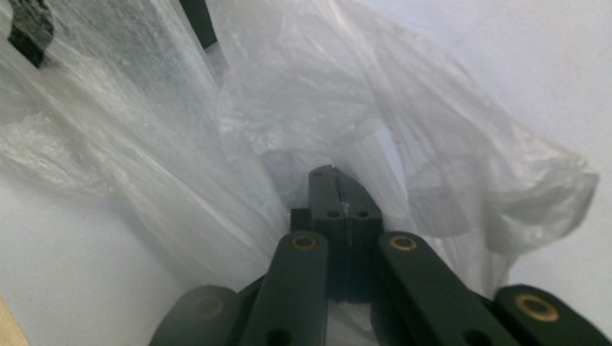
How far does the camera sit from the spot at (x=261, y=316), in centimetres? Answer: The camera is 5.4 cm from the spot at (x=261, y=316).
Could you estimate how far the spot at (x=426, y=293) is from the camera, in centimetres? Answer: The camera is 6.0 cm from the spot at (x=426, y=293).
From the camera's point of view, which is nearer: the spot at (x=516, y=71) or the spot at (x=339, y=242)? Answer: The spot at (x=339, y=242) is the nearer one.
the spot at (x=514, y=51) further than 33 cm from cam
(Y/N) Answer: N.
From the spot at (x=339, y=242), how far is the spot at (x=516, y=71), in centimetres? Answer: Roughly 14.5 cm.
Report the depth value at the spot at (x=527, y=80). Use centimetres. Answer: Depth: 16.1 cm.
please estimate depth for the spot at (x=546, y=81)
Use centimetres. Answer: 16.0 cm from the camera.
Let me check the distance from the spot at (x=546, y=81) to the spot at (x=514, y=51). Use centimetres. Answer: About 2.2 cm.
